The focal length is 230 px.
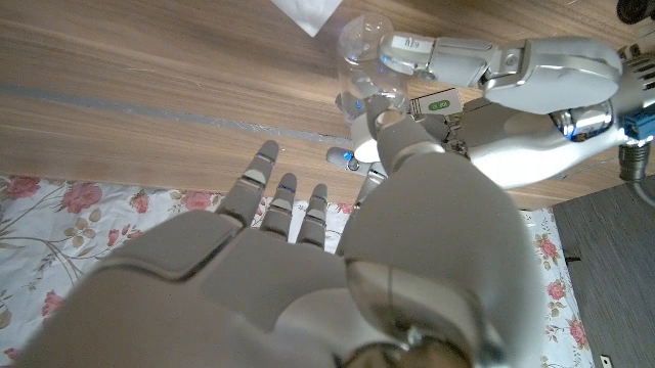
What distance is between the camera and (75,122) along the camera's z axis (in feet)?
1.01

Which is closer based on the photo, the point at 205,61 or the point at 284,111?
the point at 205,61

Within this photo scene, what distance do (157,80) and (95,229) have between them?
0.37 metres

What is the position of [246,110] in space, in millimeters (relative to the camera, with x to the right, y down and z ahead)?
(-116, -101, 308)

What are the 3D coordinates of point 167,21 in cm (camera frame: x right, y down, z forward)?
(-15.0, -14.3, 20.7)

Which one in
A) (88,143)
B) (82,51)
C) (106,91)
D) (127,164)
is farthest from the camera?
(127,164)

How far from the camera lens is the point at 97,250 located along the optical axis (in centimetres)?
43.7

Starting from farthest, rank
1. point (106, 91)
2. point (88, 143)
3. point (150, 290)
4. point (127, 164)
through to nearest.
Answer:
point (127, 164) > point (88, 143) > point (106, 91) > point (150, 290)

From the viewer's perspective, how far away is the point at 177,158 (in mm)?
399

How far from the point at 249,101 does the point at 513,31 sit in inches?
11.85

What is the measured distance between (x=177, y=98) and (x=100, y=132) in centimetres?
15.3

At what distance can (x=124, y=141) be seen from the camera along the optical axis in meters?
0.35

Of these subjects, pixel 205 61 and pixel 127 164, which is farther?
pixel 127 164

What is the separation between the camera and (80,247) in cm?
42.9

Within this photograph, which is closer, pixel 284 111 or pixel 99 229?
pixel 284 111

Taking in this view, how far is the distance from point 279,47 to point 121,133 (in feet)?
0.92

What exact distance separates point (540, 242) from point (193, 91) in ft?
3.28

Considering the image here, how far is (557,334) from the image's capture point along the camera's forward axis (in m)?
0.66

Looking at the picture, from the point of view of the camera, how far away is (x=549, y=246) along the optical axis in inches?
29.26

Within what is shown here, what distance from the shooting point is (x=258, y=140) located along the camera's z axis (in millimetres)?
367

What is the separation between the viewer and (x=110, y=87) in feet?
0.87

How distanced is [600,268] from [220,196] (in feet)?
5.75

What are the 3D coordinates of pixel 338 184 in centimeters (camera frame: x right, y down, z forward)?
(1.5, -1.6, 53.0)
